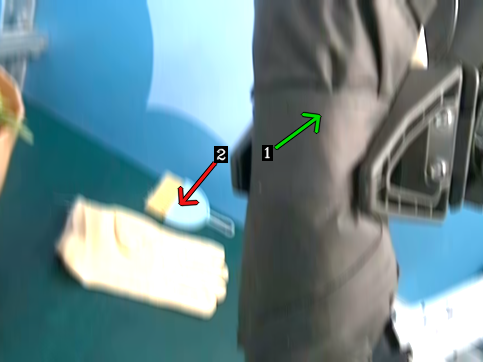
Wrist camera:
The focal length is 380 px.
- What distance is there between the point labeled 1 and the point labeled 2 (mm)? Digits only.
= 576
